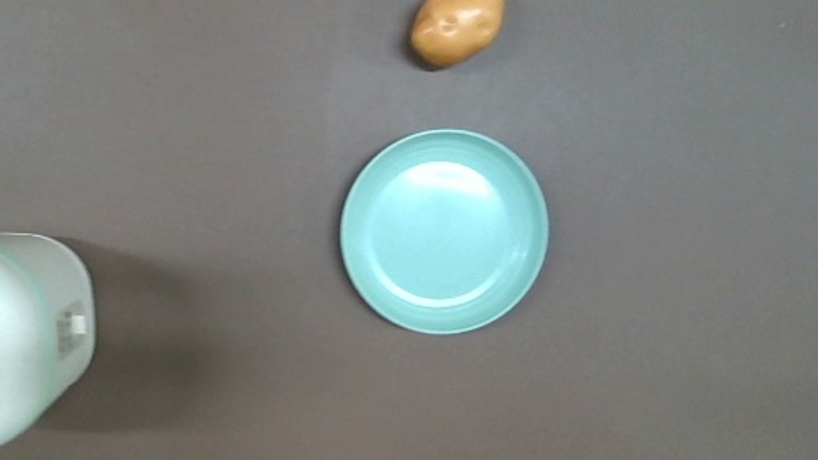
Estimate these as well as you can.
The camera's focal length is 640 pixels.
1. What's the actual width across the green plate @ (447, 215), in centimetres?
I'd estimate 19.8 cm.
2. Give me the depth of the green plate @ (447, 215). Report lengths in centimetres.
Approximately 63.0 cm.
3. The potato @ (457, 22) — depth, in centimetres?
Estimated at 56.7 cm.
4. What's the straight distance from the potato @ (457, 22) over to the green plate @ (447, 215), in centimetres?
Around 17.9 cm.
